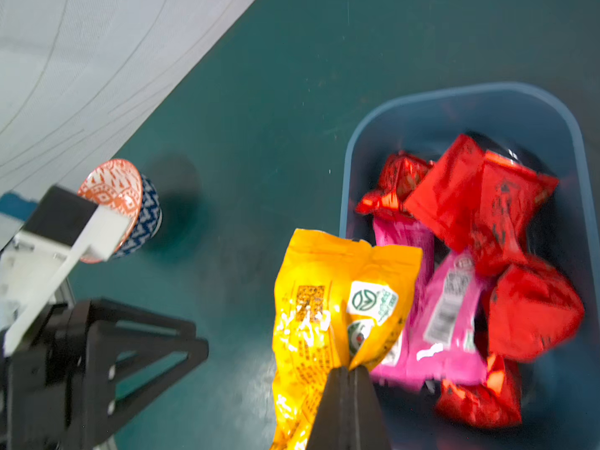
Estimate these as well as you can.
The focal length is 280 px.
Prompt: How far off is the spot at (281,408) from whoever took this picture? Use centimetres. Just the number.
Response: 10.4

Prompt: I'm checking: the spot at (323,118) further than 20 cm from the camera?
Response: Yes

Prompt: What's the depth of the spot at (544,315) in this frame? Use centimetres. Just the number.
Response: 15.5

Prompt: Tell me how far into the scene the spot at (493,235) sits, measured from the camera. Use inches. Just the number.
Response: 6.8

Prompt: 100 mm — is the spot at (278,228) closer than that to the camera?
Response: No

